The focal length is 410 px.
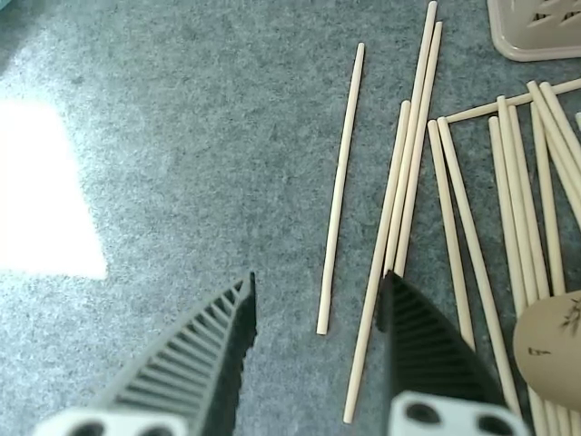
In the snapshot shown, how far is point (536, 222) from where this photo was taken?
0.231m

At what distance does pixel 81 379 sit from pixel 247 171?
16.4 cm

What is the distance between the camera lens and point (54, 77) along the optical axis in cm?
32.0

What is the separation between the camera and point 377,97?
27.0cm

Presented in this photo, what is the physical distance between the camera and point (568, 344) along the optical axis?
16.6 centimetres

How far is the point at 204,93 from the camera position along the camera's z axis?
0.294 metres

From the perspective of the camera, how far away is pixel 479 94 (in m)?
0.259

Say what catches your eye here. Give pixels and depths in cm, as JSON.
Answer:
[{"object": "lone chopstick", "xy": [339, 191], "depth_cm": 25.5}]

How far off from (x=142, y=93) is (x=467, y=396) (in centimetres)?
29.2

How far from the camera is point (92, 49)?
0.322m

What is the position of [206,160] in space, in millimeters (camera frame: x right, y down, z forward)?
(-56, -39, 278)

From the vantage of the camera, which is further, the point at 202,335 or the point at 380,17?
the point at 380,17

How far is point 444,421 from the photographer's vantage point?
0.244 feet

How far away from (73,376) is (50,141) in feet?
0.551

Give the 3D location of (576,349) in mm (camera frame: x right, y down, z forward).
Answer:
(113, 51, 160)

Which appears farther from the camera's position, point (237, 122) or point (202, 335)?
point (237, 122)
